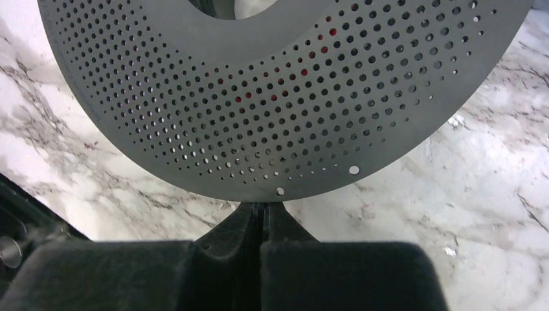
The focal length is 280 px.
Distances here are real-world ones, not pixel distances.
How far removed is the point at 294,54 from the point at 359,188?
3.85 inches

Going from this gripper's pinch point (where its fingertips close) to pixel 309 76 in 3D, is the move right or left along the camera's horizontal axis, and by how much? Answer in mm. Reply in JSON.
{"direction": "right", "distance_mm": 17}

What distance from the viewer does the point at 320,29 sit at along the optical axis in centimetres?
9.7

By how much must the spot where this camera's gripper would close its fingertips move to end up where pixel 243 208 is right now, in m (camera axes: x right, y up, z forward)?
(-0.007, -0.001, -0.041)

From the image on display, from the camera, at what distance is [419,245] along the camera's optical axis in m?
0.164

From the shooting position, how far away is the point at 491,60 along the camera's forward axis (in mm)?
85

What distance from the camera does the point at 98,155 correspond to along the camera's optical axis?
0.717 feet

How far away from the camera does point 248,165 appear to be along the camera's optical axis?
0.114 meters

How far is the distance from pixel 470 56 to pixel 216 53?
0.285 ft

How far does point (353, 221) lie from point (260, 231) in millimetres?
100

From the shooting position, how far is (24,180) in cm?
24.5

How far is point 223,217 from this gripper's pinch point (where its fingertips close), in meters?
0.062

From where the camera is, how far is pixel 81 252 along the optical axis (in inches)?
1.32

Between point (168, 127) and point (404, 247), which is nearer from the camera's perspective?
point (404, 247)

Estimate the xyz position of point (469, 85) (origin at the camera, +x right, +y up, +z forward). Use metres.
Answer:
(0.061, 0.023, 0.088)

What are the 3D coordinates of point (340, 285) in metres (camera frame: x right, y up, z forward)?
(0.007, -0.014, 0.031)

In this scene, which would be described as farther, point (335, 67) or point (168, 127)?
point (168, 127)

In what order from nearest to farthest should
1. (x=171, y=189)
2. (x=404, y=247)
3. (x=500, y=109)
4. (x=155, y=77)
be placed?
1. (x=404, y=247)
2. (x=155, y=77)
3. (x=500, y=109)
4. (x=171, y=189)

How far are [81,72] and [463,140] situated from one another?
19.4cm

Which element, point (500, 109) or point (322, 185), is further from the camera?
point (500, 109)

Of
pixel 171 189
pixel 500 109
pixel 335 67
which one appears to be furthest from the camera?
pixel 171 189

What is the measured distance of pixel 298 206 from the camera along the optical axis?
7.10 inches

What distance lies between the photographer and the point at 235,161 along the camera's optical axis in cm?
11.6

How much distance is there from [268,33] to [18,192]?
28.4 cm

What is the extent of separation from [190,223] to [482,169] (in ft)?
0.612

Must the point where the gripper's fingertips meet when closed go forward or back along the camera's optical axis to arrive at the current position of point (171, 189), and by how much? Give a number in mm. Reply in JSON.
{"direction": "forward", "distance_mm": 56}

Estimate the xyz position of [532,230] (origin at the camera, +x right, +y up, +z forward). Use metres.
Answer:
(0.136, -0.039, 0.147)
